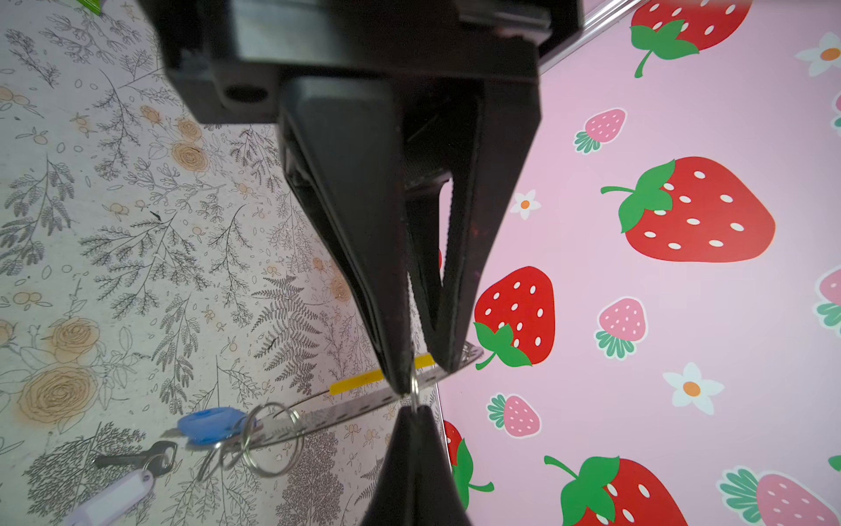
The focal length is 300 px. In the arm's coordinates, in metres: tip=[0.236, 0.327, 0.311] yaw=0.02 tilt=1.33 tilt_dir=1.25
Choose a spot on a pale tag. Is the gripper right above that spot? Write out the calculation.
Pale tag: pixel (127, 490)
Where the gripper would land: (100, 483)
Offset right in the picture ≈ 0.018 m
Offset up in the picture ≈ -0.003 m
Picture right, in the arm's axes = (cos(yaw), sin(yaw)) = (cos(0.02), sin(0.02)) = (1.000, 0.020)
Picture up, in the arm's axes = (-sin(yaw), cos(yaw)) = (-0.020, 1.000)
Move = offset right · picture right + offset up · picture up = 0.018 · (1.000, 0.020) + (-0.003) · (-0.020, 1.000) = (0.018, -0.003) m
New position = tip + move = (0.236, 0.327) + (0.018, -0.003) = (0.254, 0.324) m
Distance to move = √(0.018² + (-0.003)²) = 0.018 m
Lined up (within 0.02 m)? 0.018 < 0.02, so yes
